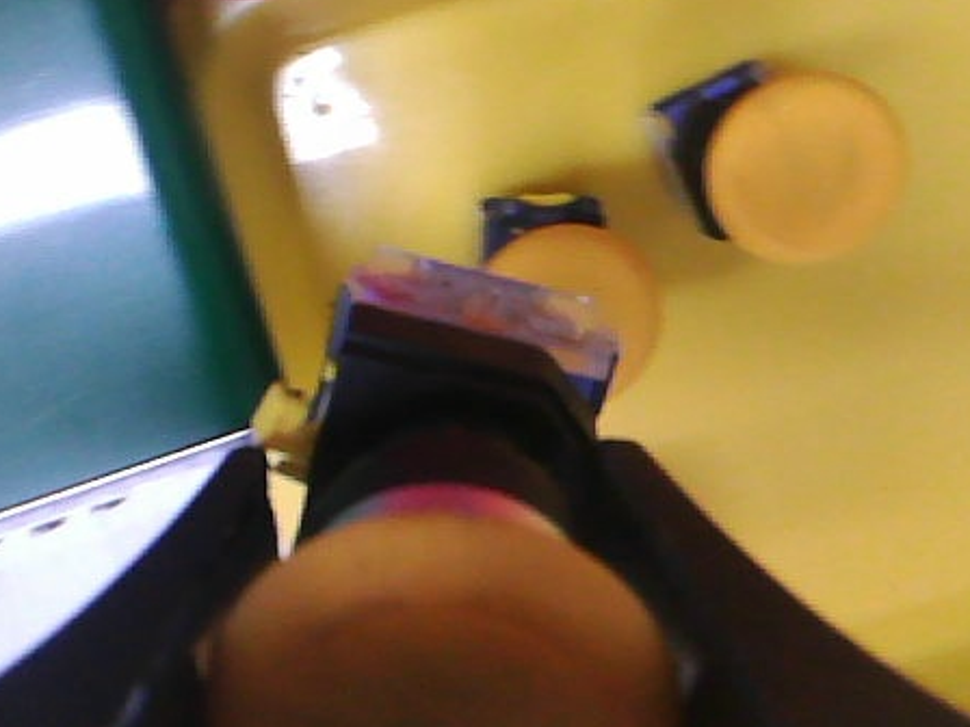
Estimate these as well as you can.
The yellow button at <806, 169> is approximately 3.8 centimetres in width.
